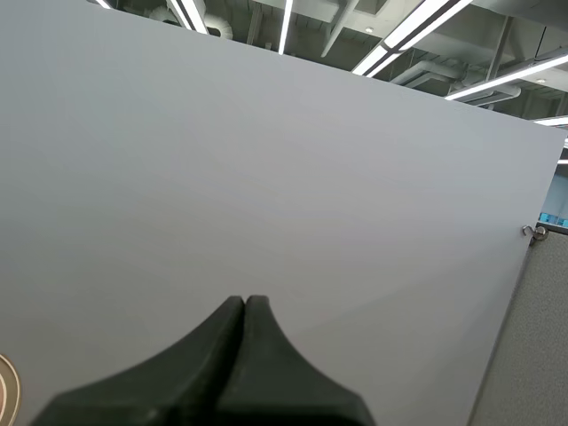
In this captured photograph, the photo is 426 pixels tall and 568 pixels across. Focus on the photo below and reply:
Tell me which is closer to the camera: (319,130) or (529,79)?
(319,130)

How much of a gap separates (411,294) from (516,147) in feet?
0.843

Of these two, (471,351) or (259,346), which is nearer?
(259,346)

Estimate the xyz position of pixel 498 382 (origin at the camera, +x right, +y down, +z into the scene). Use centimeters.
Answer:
(33.0, 25.9, 52.9)

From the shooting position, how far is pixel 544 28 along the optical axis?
3.442 meters

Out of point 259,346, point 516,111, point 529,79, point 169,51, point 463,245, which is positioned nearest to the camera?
point 259,346

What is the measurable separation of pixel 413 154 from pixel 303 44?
486.3 cm

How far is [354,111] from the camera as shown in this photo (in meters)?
0.459

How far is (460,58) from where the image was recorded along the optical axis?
13.238ft

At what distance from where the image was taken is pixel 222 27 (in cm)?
434.7

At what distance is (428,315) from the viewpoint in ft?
1.729

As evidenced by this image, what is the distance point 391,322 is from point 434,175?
0.756 ft

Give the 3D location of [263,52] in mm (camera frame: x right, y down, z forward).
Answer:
(-30, -210, 439)

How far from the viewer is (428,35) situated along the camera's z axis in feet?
12.260

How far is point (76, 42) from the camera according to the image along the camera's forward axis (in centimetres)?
43.1

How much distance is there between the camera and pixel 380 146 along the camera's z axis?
47.1 cm

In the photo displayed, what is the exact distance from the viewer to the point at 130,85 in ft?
1.451

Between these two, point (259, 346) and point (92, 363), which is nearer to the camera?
point (259, 346)

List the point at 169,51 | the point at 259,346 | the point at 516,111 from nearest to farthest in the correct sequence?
the point at 259,346 < the point at 169,51 < the point at 516,111

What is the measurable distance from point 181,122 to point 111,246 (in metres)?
0.200

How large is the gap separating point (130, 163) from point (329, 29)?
4.690 metres

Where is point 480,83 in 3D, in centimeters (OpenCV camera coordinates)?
(203.1, -138.9, 356.1)

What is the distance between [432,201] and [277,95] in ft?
0.864
